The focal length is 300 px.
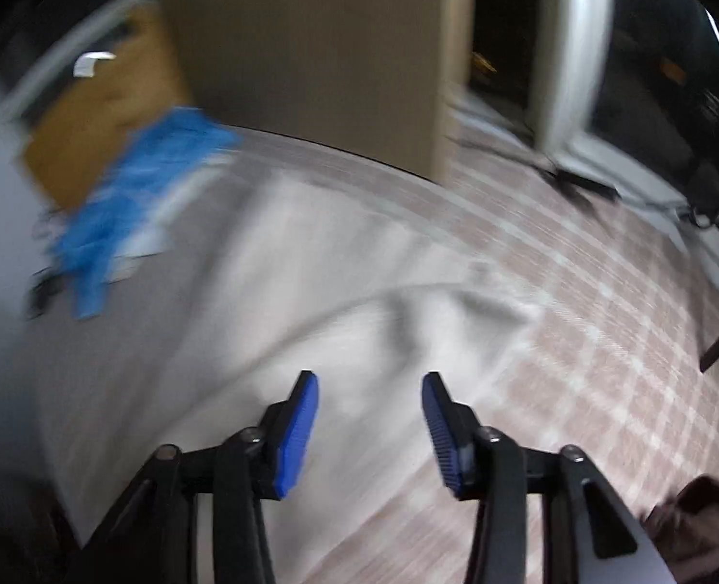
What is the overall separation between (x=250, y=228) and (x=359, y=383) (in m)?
0.193

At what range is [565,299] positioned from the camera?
0.191m

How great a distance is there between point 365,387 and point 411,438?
4.7 centimetres

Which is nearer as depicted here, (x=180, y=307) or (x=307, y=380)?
(x=307, y=380)

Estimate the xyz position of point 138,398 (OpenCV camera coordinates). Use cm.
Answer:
(-22.6, 10.4, 22.5)

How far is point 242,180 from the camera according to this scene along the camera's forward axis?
1.095 ft

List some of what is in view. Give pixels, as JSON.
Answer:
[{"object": "brown garment", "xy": [695, 524]}]

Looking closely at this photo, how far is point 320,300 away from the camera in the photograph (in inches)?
9.15

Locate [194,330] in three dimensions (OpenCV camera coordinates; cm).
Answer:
(-15.4, 3.5, 24.5)

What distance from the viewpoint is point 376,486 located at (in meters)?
0.162

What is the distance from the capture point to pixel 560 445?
14.5cm

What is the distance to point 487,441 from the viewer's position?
7.0 centimetres

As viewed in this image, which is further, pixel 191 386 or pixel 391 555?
pixel 191 386

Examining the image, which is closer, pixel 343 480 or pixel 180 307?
pixel 343 480

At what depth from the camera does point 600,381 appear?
6.14 inches

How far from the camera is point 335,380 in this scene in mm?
200

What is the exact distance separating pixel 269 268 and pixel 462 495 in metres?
0.235

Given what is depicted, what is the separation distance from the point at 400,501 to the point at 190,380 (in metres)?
0.197
